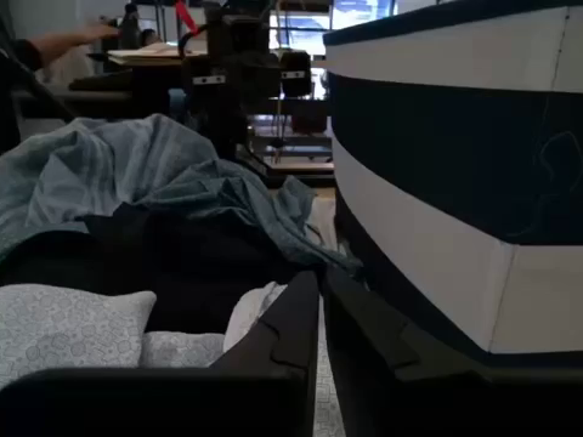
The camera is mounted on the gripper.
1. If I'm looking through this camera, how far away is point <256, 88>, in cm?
Roughly 53.0 cm.
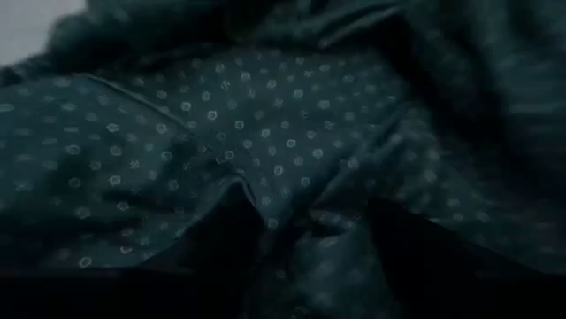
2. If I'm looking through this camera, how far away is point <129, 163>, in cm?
Roughly 10.6 cm.
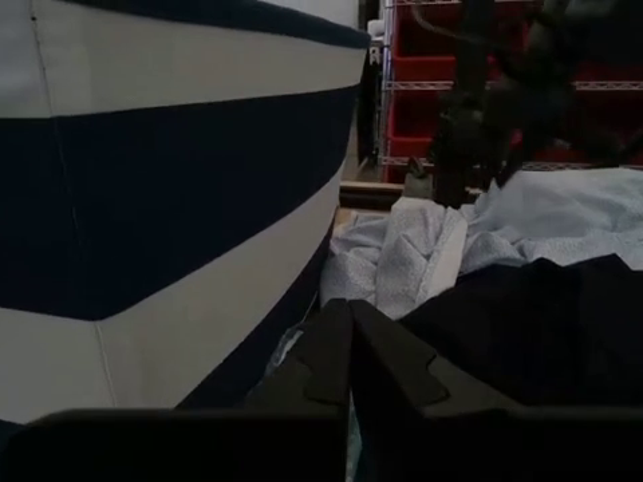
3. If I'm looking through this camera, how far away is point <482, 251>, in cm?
Roughly 41.1 cm.
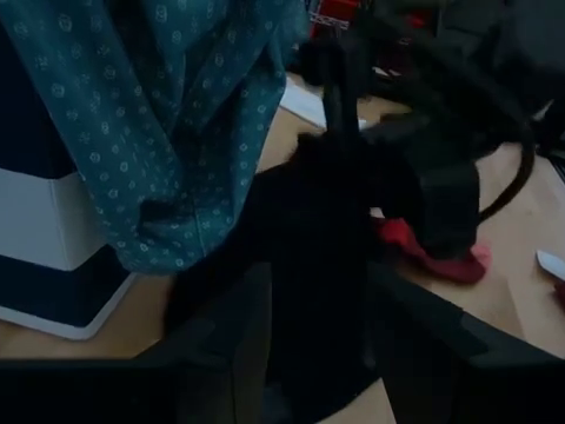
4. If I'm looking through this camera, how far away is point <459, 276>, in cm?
Roughly 37.7 cm.
